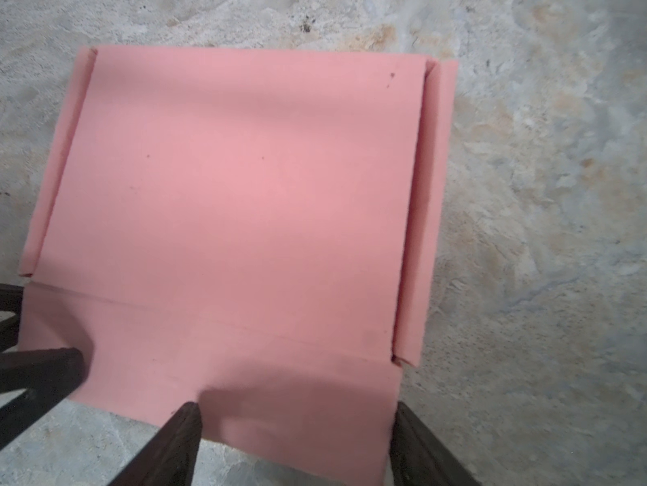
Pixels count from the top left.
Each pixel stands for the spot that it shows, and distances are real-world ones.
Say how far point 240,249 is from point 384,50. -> Approximately 13.8 centimeters.
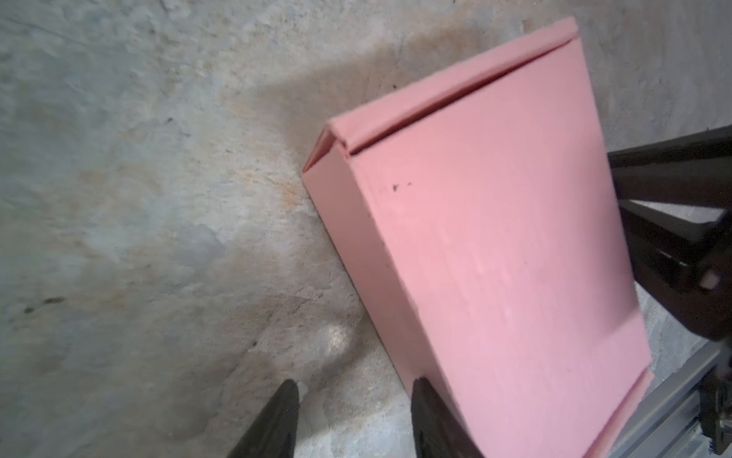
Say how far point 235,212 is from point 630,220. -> Approximately 18.0 centimeters.
